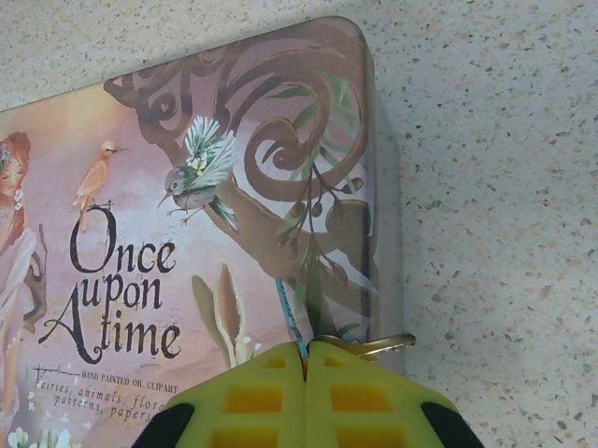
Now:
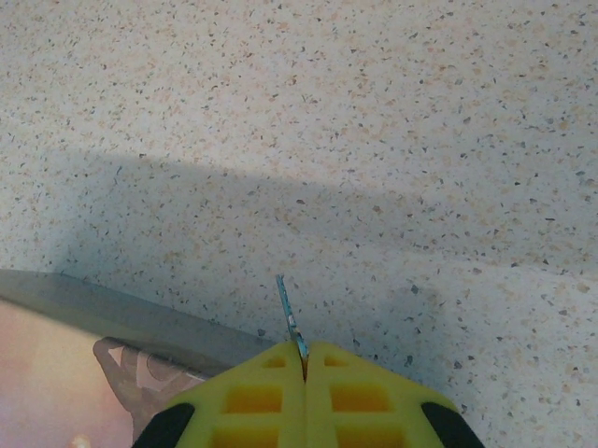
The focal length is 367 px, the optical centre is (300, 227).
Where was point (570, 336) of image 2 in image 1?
[496, 85]
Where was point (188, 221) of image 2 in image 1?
hidden
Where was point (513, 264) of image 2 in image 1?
[444, 45]
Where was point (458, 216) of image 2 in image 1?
[395, 23]
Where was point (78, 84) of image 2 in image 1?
[90, 25]
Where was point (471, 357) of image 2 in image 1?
[418, 126]
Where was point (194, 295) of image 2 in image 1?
hidden
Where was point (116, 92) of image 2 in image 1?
[120, 21]
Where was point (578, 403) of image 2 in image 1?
[508, 134]
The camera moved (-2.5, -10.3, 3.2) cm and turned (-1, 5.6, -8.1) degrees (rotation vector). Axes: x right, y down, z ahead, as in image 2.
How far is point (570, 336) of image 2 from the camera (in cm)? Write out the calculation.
In image 1: (496, 85)
Lens distortion: small
With the camera's turn undone = (496, 85) rotated by (1, -5.6, 8.1) degrees = (471, 110)
Shift in y = 110 - 336 = -226 px
Pixels from centre = 110 - 227 = -117 px
Depth = (focal length · move down - pixels from centre · move ahead) / shift = (367 · (-10.3) - (-117) · 3.2) / (-226) = (-3780.1 - (-374.4)) / (-226) = -3405.7 / (-226) = 15.1 cm
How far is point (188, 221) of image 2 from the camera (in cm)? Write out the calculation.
In image 1: hidden, so can't triangulate
Estimated depth ≈ 21.0 cm
